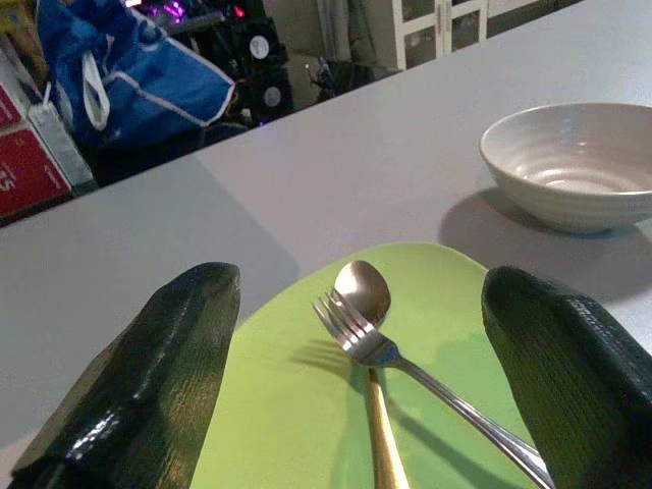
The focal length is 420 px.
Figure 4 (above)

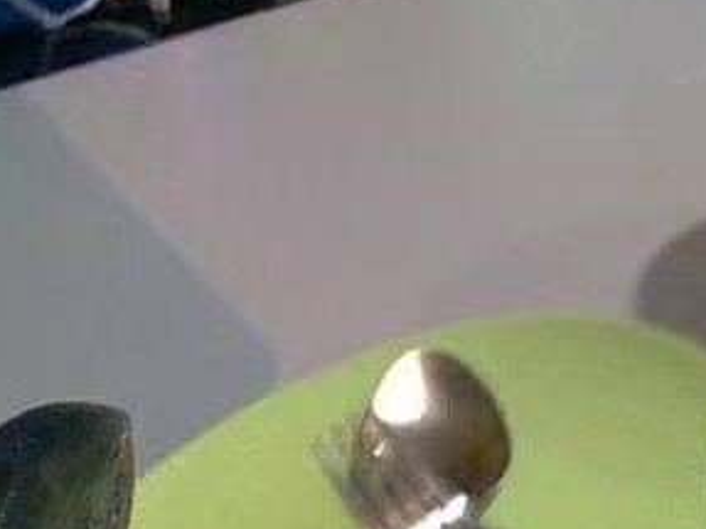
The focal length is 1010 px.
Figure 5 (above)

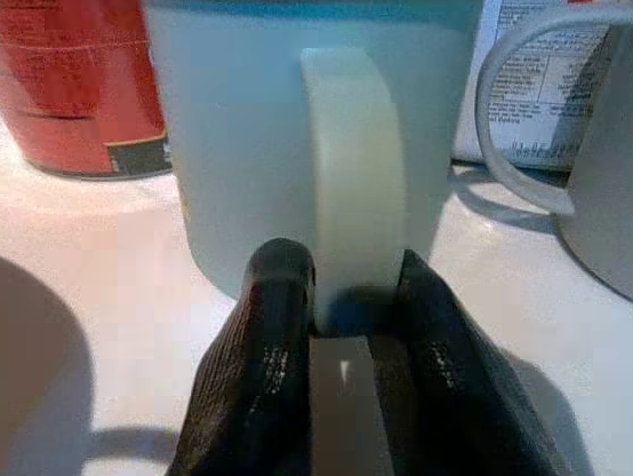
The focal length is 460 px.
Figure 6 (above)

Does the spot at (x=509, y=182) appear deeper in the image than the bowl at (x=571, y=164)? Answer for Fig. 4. no
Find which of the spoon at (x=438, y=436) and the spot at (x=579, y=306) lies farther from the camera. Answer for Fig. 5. spot at (x=579, y=306)
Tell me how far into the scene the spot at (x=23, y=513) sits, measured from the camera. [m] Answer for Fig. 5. 0.074
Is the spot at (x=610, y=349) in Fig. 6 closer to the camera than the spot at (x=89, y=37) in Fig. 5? yes
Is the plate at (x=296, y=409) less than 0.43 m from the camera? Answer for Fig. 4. yes
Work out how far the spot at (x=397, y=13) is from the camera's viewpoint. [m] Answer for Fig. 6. 0.082
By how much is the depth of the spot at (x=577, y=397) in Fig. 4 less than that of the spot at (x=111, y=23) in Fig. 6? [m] 0.078
